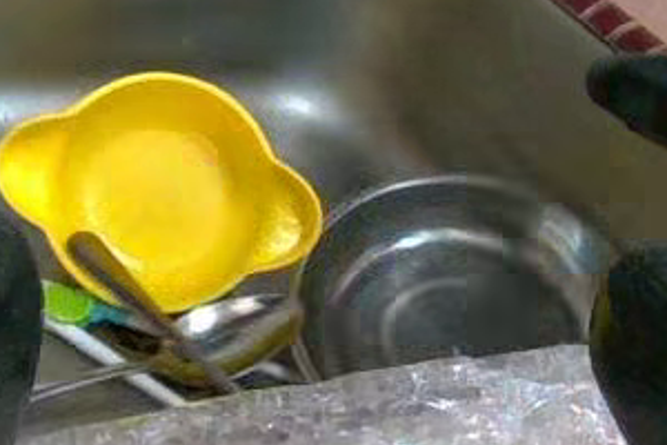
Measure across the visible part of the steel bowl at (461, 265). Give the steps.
Actual size ≈ 14.8 cm
Opposite edges: (296, 289), (611, 245)
Apparent size = √((611 − 296)² + (289 − 245)²) = 318 px
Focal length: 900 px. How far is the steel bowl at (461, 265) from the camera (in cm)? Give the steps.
Depth = focal length × actual size / apparent size = 900 × 14.8 / 318 = 41.9 cm
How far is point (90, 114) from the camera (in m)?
0.401
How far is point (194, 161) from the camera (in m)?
0.422
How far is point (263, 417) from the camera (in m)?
0.154
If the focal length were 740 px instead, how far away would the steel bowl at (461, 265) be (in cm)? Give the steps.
Depth = focal length × actual size / apparent size = 740 × 14.8 / 318 = 34.4 cm
